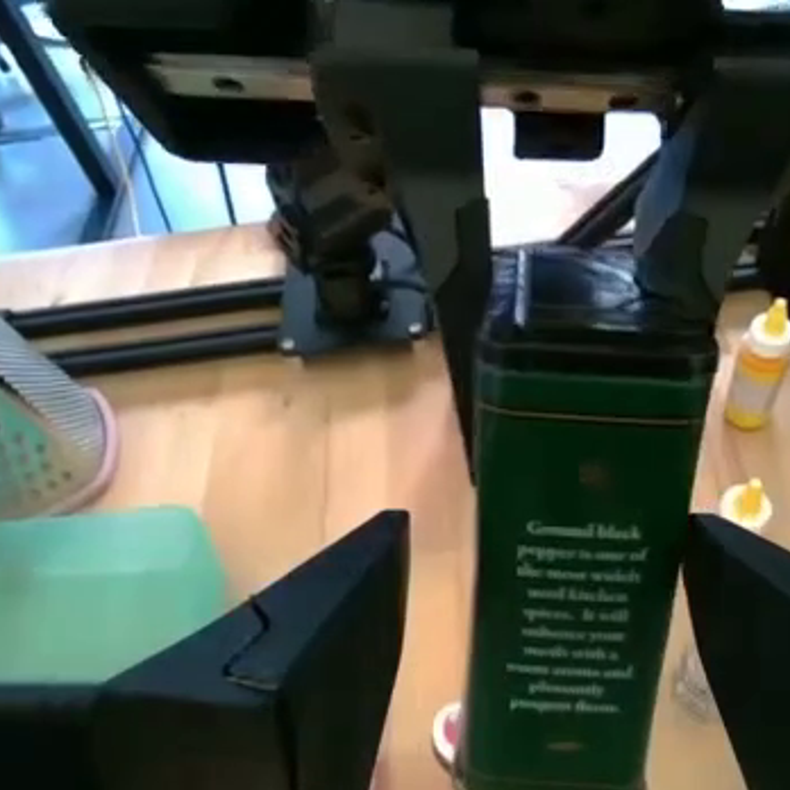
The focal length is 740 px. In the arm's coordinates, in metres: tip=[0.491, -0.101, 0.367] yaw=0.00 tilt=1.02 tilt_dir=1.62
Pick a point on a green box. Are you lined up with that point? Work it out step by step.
Green box: at (598, 364)
Going straight down, the gripper lands at: (544, 544)
Offset right in the image ≈ 0.008 m
Offset up in the image ≈ 0.010 m
Image right, in the arm's axes = (cos(yaw), sin(yaw)) = (cos(0.00), sin(0.00)) = (1.000, 0.000)
Image up, in the arm's axes = (-sin(yaw), cos(yaw)) = (0.000, 1.000)
Move = offset right × image right + offset up × image up = 0.008 × (1.000, 0.000) + 0.010 × (0.000, 1.000) = (0.008, 0.010) m
New position = tip + move = (0.491, -0.101) + (0.008, 0.010) = (0.499, -0.091) m
Length of the move = √(0.008² + 0.010²) = 0.013 m
Lined up (within 0.02 m)? 0.013 < 0.02, so yes
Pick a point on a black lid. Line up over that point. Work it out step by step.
Black lid: at (573, 321)
Going straight down, the gripper lands at: (544, 544)
Offset right in the image ≈ 0.005 m
Offset up in the image ≈ 0.016 m
Image right, in the arm's axes = (cos(yaw), sin(yaw)) = (cos(0.00), sin(0.00)) = (1.000, 0.000)
Image up, in the arm's axes = (-sin(yaw), cos(yaw)) = (0.000, 1.000)
Move = offset right × image right + offset up × image up = 0.005 × (1.000, 0.000) + 0.016 × (0.000, 1.000) = (0.005, 0.016) m
New position = tip + move = (0.491, -0.101) + (0.005, 0.016) = (0.496, -0.085) m
Length of the move = √(0.005² + 0.016²) = 0.017 m
Lined up to begin with (within 0.02 m)? 0.017 < 0.02, so yes
